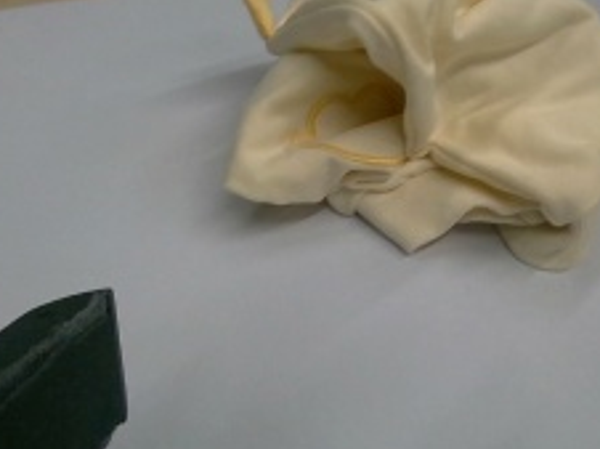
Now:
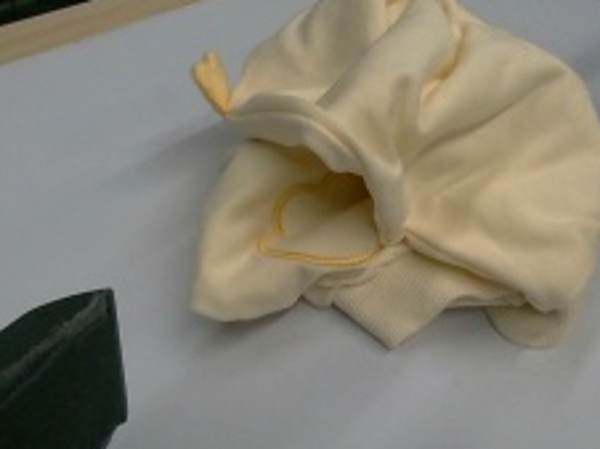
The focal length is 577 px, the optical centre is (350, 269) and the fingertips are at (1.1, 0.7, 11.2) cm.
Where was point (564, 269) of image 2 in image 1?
[580, 182]
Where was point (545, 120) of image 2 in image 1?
[570, 58]
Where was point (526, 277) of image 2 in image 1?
[543, 186]
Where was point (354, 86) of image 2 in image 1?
out of view
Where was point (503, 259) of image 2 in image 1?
[522, 170]
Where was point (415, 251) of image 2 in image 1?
[439, 165]
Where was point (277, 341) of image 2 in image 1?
[301, 237]
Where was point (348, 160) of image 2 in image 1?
[387, 50]
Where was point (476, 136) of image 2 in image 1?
[505, 65]
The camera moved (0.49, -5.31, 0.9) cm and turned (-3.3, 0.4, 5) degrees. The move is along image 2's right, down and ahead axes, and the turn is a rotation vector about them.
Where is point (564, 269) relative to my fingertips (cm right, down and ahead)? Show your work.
In image 1: (580, 182)
Lens distortion: small
Corrected for the turn = (580, 182) rotated by (3.3, -0.4, -5) degrees = (568, 128)
Disparity in y = 128 - 269 = -141 px
Pixels from centre = 128 - 269 = -141 px
Depth = (focal length * move down - pixels from centre * move ahead) / disparity = (577 * (-5.31) - (-141) * 0.9) / (-141) = (-3063.87 - (-126.9)) / (-141) = -2936.97 / (-141) = 20.8 cm
Right of the camera = (x - centre x) * depth / focal length = (564 - 350) * 20.8 / 577 = 7.7 cm
Down from the camera = (y - centre y) * depth / focal length = (269 - 269) * 20.8 / 577 = 0.0 cm
From the fingertips = (right, down, depth) - fingertips = (7.7, 0.0, 20.8) - (1.1, 0.7, 11.2) = (6.6, -0.7, 9.6) cm
Between the fingers? no
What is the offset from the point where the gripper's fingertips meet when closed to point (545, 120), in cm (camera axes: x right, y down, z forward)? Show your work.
In image 1: (570, 58)
Lens distortion: small
Corrected for the turn = (570, 58) rotated by (3.3, -0.4, -5) degrees = (550, 1)
Disparity in y = 1 - 120 = -119 px
Pixels from centre = 1 - 269 = -268 px
Depth = (focal length * move down - pixels from centre * move ahead) / disparity = (577 * (-5.31) - (-268) * 0.9) / (-119) = (-3063.87 - (-241.2)) / (-119) = -2822.67 / (-119) = 23.7 cm
Right of the camera = (x - centre x) * depth / focal length = (545 - 350) * 23.7 / 577 = 8.0 cm
Down from the camera = (y - centre y) * depth / focal length = (120 - 269) * 23.7 / 577 = -6.1 cm
From the fingertips = (right, down, depth) - fingertips = (8.0, -6.1, 23.7) - (1.1, 0.7, 11.2) = (6.9, -6.8, 12.5) cm
Between the fingers? no
